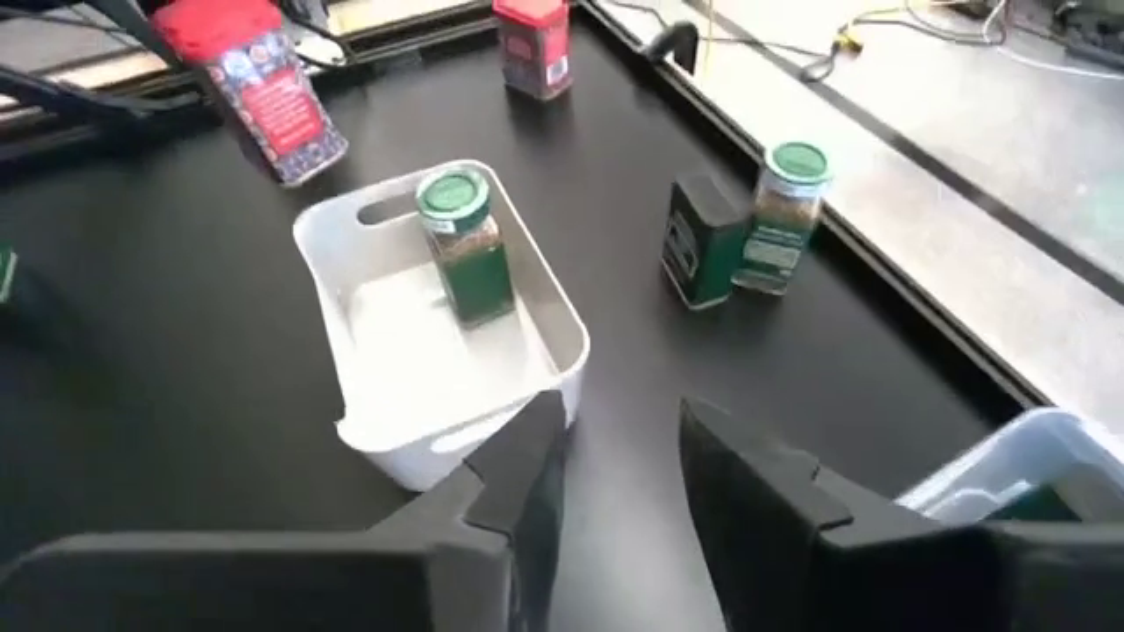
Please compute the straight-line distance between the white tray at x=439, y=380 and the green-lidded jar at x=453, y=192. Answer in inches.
5 inches
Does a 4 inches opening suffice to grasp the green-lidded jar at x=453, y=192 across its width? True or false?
true
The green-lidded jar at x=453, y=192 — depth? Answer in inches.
13 inches
